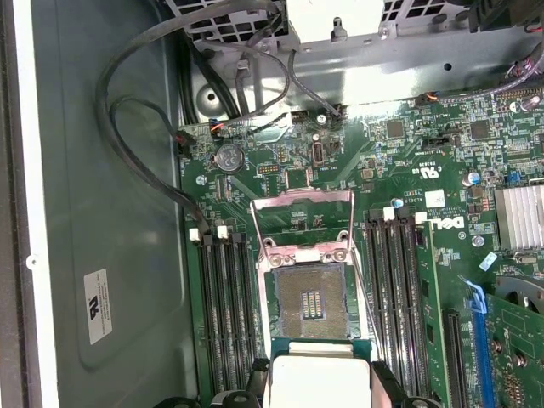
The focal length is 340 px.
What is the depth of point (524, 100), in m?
0.23
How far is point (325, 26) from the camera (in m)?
0.17
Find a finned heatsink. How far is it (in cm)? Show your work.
Pixel: (521, 216)
Edge pixels: (519, 187), (524, 249)
Size in the image = √((524 - 519)² + (249 - 187)²) = 62 px
Physical size ≈ 4.1 cm
Distance = focal length · physical size / size in the image = 340 · 4.1 / 62 = 22.5 cm
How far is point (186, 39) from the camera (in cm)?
26.8
